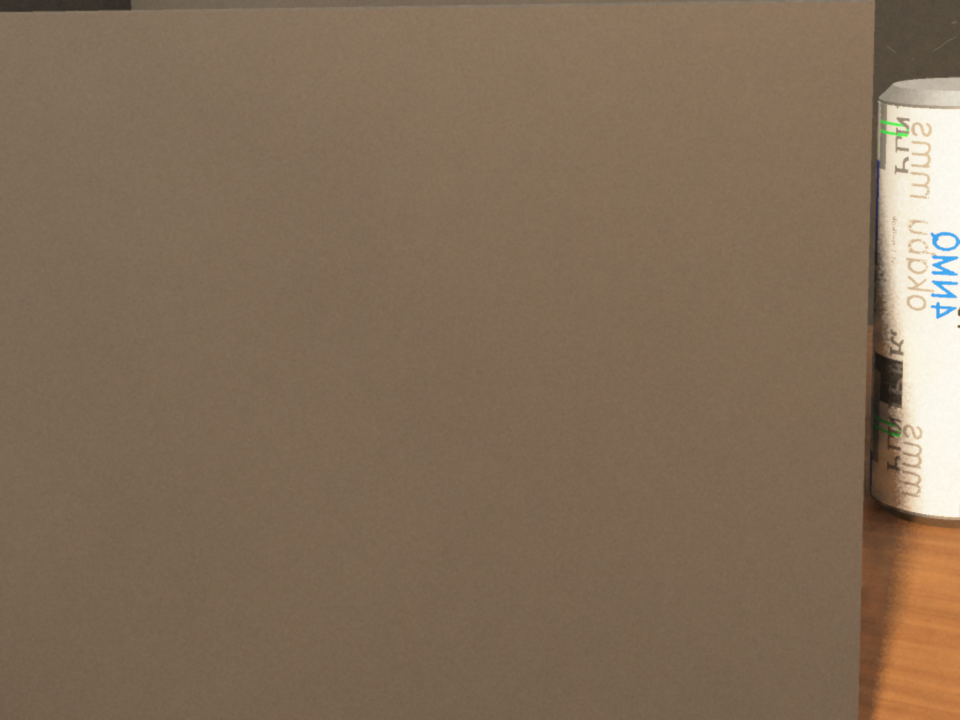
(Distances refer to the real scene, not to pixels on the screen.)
Input: How far is the point at (510, 627) from the point at (277, 52)?
Output: In the real scene, the point at (510, 627) and the point at (277, 52) are separated by 13.2 centimeters, point to point.
Input: What's the camera depth reading for the point at (510, 627)?
Output: The point at (510, 627) lies at roughly 41.6 centimeters from the camera.
Input: i need the depth for the point at (864, 159)
Output: The camera is separated from the point at (864, 159) by 38.1 centimeters.
